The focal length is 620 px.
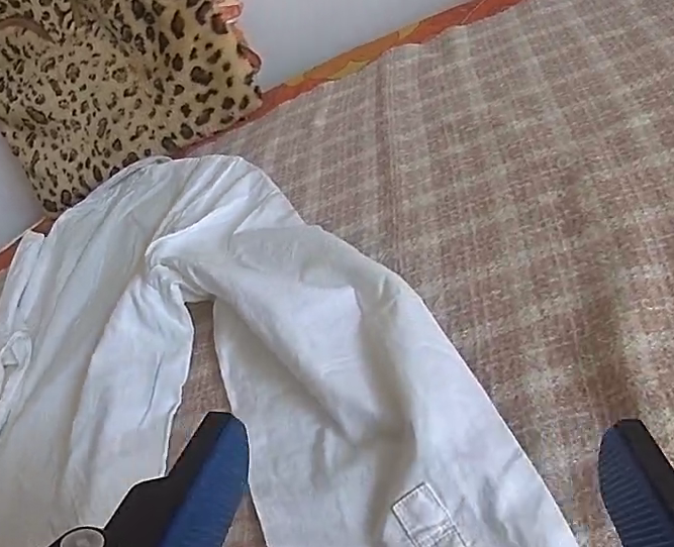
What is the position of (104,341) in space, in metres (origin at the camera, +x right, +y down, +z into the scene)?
(-0.159, 0.047, 0.404)

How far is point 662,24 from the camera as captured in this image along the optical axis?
0.380 metres

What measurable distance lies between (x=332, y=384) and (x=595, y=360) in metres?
0.123

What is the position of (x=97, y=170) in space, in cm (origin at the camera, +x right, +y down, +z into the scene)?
(-29.0, -12.1, 70.4)

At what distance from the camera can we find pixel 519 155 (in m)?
0.363

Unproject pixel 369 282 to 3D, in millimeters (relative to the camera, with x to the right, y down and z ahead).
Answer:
(17, 5, 326)

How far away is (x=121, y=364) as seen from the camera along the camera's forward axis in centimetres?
39.5

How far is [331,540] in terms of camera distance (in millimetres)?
256

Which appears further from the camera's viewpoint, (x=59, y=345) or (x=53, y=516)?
(x=59, y=345)

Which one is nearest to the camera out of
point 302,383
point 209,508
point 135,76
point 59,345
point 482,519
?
point 209,508

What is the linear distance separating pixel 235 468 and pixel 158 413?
285 millimetres

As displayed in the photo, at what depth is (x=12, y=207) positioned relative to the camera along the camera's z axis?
0.897 m

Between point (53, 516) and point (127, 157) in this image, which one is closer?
point (53, 516)

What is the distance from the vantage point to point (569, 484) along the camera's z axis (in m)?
0.220

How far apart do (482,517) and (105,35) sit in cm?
62.1

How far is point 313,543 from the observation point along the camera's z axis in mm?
260

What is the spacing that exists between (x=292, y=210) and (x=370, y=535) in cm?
25.9

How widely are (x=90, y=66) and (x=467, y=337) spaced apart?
1.845 feet

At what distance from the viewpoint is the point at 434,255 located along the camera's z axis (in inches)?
13.56

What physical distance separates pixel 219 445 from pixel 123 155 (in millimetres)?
644

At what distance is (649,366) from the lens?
229 millimetres

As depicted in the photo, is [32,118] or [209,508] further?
[32,118]

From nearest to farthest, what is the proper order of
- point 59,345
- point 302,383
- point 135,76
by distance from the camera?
point 302,383, point 59,345, point 135,76
